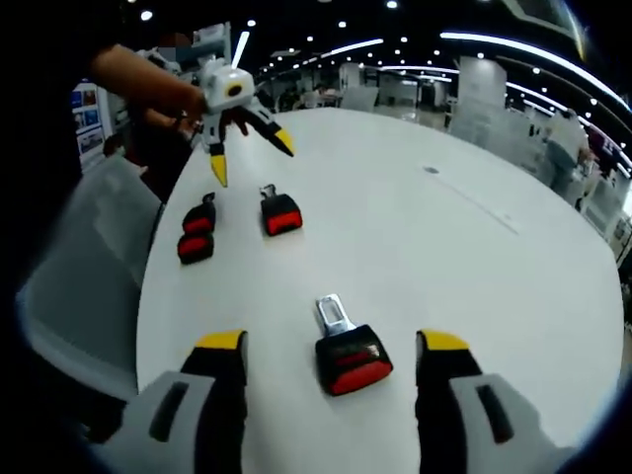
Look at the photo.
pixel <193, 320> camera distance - 18 cm
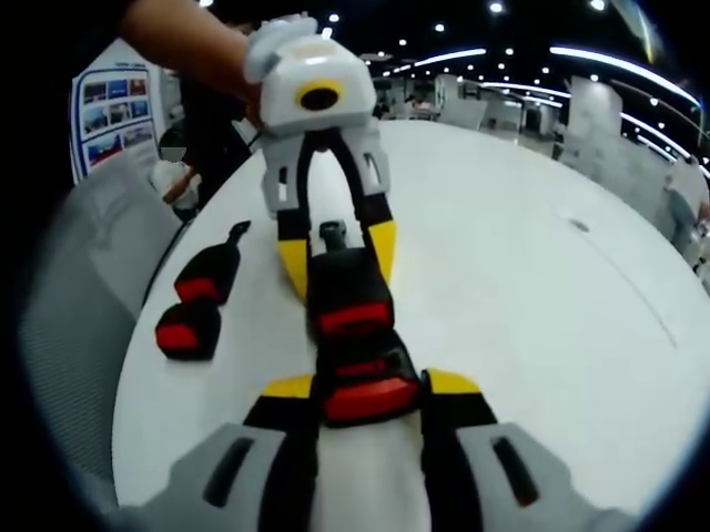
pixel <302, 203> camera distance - 16 cm
